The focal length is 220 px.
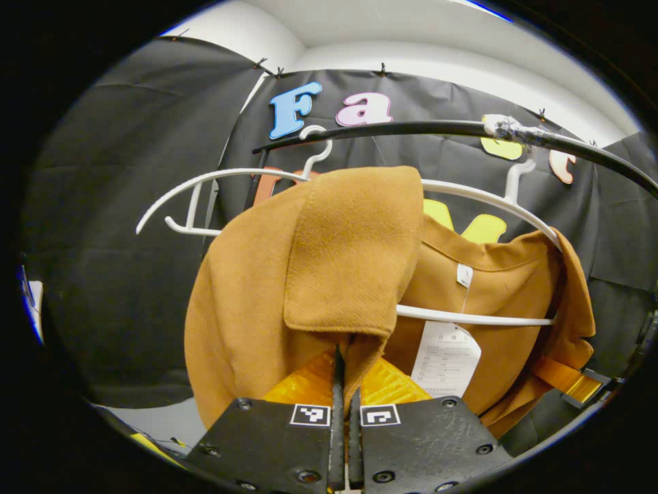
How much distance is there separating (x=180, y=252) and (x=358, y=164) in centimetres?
74.7

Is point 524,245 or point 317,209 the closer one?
point 317,209

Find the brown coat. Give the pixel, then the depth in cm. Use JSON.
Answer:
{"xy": [240, 296], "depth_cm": 10.0}

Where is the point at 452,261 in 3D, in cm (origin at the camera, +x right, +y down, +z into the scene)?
(8.4, 1.1, 13.4)

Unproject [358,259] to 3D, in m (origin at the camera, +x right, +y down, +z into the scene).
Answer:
(0.011, 0.006, 0.087)

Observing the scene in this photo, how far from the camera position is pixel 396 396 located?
2.84 inches

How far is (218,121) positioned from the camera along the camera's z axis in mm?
686

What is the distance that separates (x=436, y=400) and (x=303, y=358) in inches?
2.89

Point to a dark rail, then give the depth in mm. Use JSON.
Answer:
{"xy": [431, 127], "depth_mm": 152}

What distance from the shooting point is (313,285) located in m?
0.090

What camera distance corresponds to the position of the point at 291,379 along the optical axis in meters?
0.088

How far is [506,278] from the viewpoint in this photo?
0.123 meters

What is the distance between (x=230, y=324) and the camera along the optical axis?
0.317 feet

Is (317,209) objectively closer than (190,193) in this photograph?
Yes

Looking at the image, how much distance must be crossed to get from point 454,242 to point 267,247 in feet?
0.385

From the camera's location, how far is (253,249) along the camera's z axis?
0.105 metres

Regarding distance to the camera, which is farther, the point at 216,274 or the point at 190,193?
the point at 190,193

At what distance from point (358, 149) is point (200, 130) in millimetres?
633

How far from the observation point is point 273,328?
0.308ft

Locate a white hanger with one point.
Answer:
[493,199]
